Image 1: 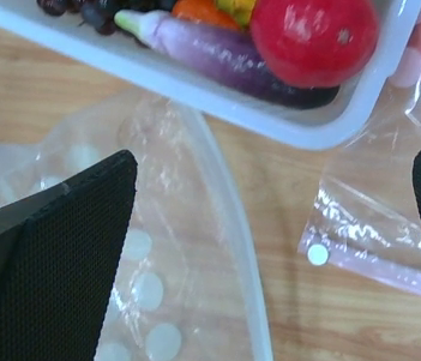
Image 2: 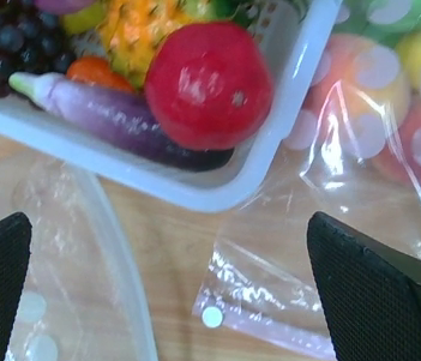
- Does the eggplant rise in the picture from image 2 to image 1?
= yes
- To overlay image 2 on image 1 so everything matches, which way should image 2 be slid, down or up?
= up
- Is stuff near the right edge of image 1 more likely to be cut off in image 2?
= no
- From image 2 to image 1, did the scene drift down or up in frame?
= up
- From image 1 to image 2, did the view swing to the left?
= no
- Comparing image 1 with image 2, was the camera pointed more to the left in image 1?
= yes
